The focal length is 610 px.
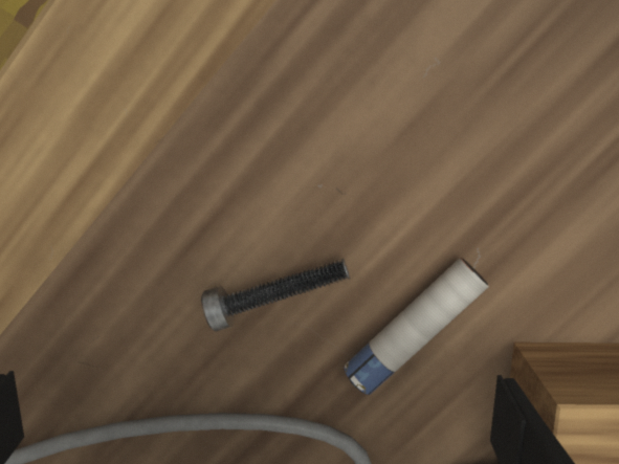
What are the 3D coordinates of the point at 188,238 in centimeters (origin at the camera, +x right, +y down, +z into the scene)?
(-3.2, 0.2, 16.4)

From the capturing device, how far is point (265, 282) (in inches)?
6.57

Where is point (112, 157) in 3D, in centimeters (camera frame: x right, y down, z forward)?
(-5.1, -1.9, 15.9)

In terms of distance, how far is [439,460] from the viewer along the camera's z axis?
0.596 feet

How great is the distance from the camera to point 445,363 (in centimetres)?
17.3

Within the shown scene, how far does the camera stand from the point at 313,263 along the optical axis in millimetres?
165

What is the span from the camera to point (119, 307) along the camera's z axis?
169mm

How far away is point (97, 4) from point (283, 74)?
0.155ft

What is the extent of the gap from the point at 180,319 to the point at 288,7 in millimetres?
87

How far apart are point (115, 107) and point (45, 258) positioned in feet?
0.150

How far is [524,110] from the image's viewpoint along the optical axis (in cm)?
15.4

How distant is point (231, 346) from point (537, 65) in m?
0.109

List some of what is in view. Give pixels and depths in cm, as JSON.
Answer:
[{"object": "cube", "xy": [611, 411], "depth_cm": 13.9}, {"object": "bolt", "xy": [257, 295], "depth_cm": 15.9}, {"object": "battery", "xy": [415, 326], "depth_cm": 15.9}]

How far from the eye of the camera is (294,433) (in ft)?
0.573

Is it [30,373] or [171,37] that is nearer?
[171,37]

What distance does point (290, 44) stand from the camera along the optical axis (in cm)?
15.0
